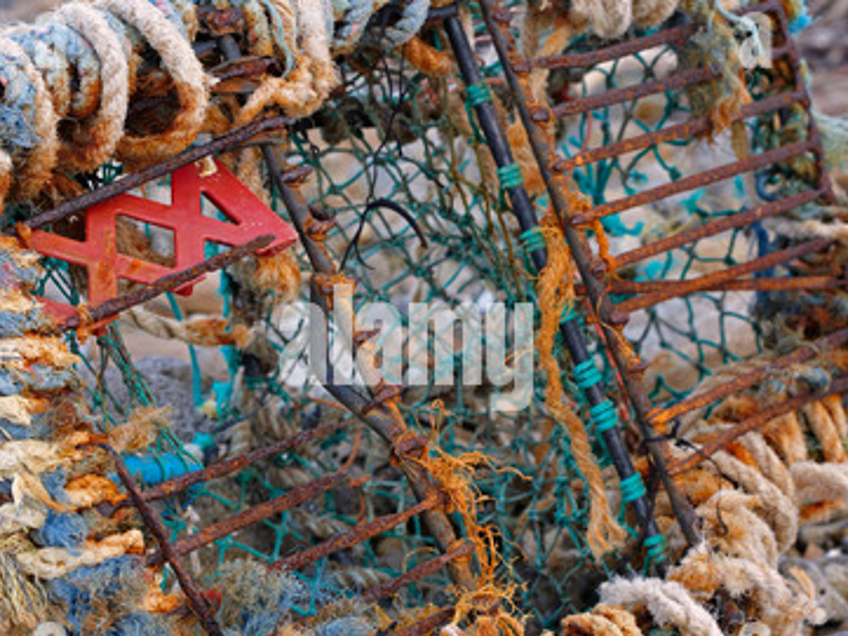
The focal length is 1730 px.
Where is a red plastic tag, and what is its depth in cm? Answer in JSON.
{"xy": [170, 219], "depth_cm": 101.7}
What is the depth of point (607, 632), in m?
1.081
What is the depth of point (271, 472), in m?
1.332
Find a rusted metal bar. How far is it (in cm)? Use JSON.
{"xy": [346, 395], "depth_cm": 106.1}
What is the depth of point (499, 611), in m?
1.037
